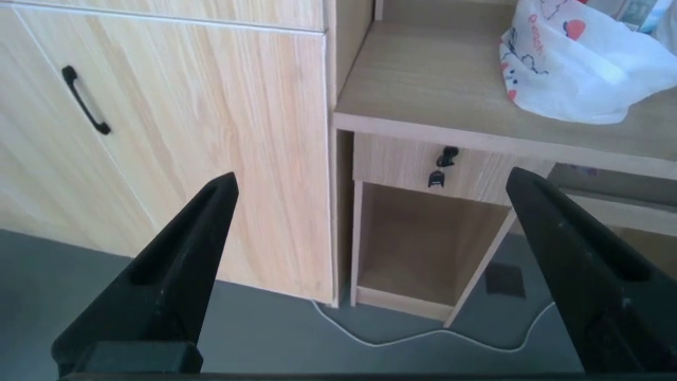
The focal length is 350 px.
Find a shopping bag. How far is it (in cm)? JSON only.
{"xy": [592, 58], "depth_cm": 41.5}
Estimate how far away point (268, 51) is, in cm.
43.8
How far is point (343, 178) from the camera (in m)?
0.635
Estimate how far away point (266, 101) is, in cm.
49.5
